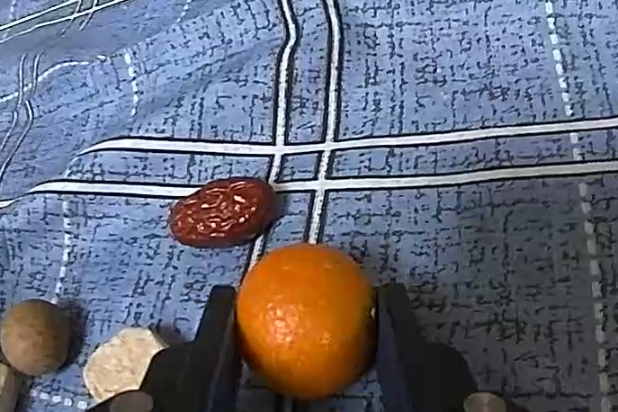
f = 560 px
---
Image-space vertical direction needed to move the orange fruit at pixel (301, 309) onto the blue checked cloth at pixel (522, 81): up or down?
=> up
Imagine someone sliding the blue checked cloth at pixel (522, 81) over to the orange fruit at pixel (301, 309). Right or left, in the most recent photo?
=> left
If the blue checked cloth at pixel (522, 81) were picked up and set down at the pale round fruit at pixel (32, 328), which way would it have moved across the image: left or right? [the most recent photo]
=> left
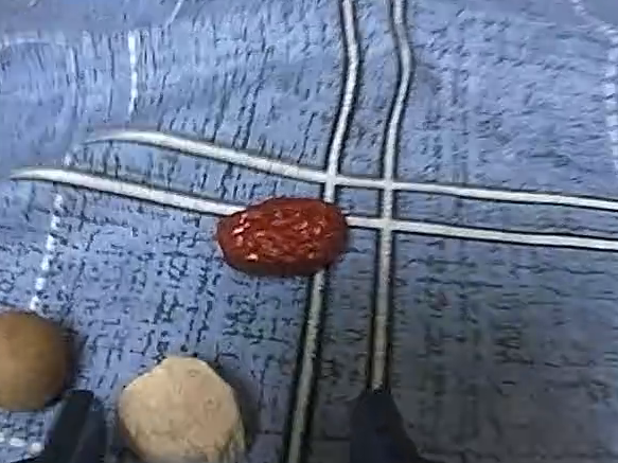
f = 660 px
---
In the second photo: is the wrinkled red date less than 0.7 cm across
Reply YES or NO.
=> NO
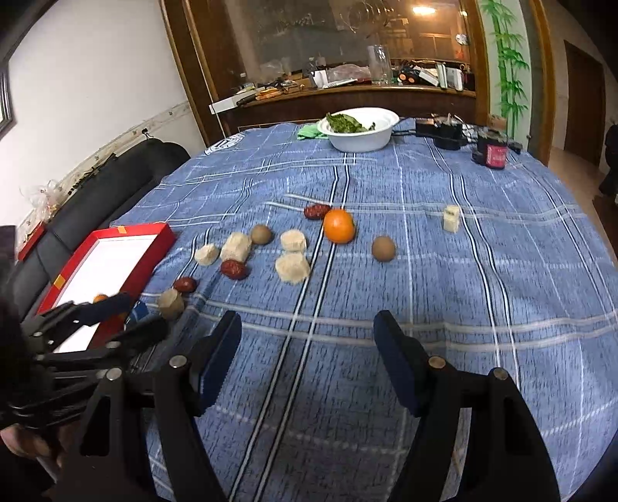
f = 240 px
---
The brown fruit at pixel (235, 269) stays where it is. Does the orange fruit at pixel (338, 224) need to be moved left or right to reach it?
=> left
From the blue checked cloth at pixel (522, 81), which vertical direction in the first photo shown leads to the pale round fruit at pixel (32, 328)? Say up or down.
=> down
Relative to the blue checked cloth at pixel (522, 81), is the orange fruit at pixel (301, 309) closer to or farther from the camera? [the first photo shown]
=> closer
